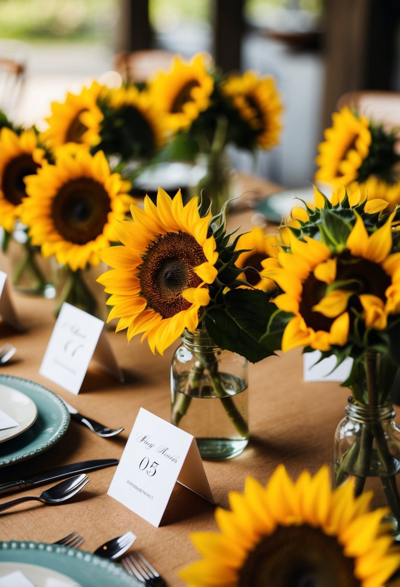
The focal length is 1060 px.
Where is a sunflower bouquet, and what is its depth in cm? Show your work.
Position in the image: (186, 290)
Edges: (145, 196), (247, 432)
Span in pixels = sqrt((247 - 145)^2 + (432 - 196)^2) = 257 px
Real span: about 25.0 cm
Distance from the camera = focal length * real span / span in pixels = 1060 * 25.0 / 257 = 103.1 cm
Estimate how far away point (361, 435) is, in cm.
96.1
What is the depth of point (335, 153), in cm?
167.1
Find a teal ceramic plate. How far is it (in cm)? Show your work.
Position in the image: (283, 203)
Edges: (255, 211), (313, 190)
Span in pixels = sqrt((313 - 255)^2 + (211 - 190)^2) = 62 px
Real span: about 11.3 cm
Distance from the camera = focal length * real span / span in pixels = 1060 * 11.3 / 62 = 193.2 cm
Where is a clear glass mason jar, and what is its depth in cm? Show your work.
Position in the image: (210, 396)
Edges: (194, 332), (226, 458)
Span in pixels = sqrt((226 - 194)^2 + (458 - 332)^2) = 130 px
Real span: about 13.7 cm
Distance from the camera = focal length * real span / span in pixels = 1060 * 13.7 / 130 = 111.7 cm
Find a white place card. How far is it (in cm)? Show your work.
Position in the image: (157, 467)
Edges: (139, 514), (173, 426)
Span in pixels = sqrt((173 - 139)^2 + (514 - 426)^2) = 94 px
Real span: about 9.3 cm
Distance from the camera = focal length * real span / span in pixels = 1060 * 9.3 / 94 = 104.9 cm
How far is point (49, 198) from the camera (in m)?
1.382
